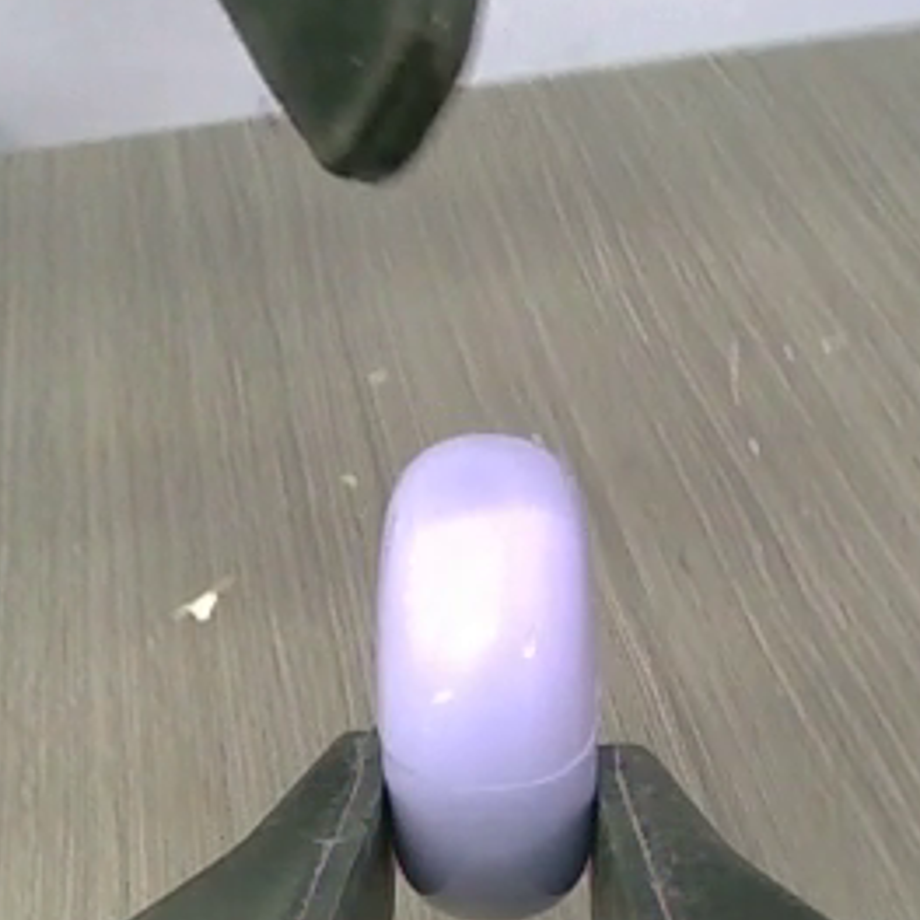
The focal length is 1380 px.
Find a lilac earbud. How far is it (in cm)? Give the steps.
Position in the image: (487, 676)
Edge pixels: (487, 435), (487, 918)
Size in the image = 918 - 435 = 483 px
Real size ≈ 4.6 cm
Distance = focal length × real size / size in the image = 1380 × 4.6 / 483 = 13.1 cm
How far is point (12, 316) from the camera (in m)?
0.540
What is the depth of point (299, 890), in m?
0.100
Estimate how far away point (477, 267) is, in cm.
54.6
